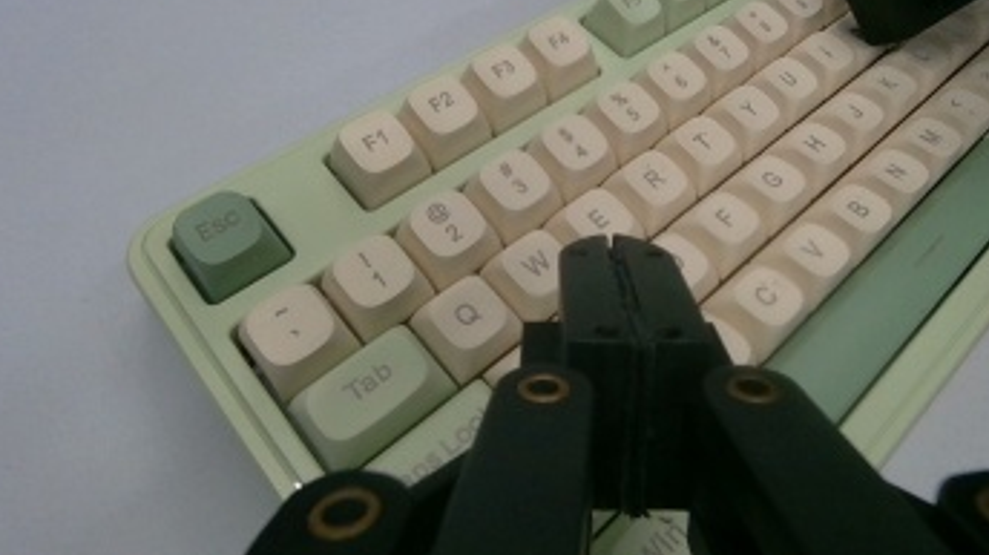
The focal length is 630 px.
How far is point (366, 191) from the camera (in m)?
0.142
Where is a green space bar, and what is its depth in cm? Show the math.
Pixel: (849, 337)
Edge pixels: (886, 240), (944, 295)
Apparent size = sqrt((944 - 886)**2 + (295 - 240)**2) = 80 px
True size ~ 1.8 cm
Depth = focal length * true size / apparent size = 630 * 1.8 / 80 = 14.2 cm
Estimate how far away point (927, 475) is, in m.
0.146
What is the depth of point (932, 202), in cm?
15.9
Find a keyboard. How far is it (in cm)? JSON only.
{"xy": [855, 179], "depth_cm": 16.0}
